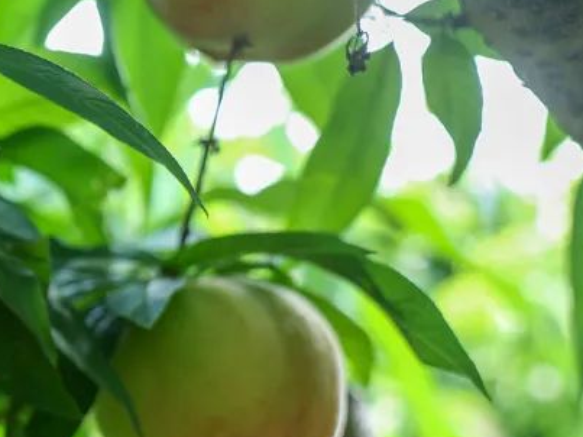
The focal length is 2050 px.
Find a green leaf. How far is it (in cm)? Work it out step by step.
Position in the image: (359, 275)
Opposite edges: (188, 246), (483, 382)
Size in pixels = √((483 − 188)² + (382 − 246)²) = 325 px
True size ≈ 8.9 cm
Depth = focal length × true size ÷ size in pixels = 2050 × 8.9 ÷ 325 = 56.1 cm
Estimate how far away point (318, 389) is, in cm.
57.7
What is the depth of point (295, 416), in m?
0.576
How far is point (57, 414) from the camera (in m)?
0.548
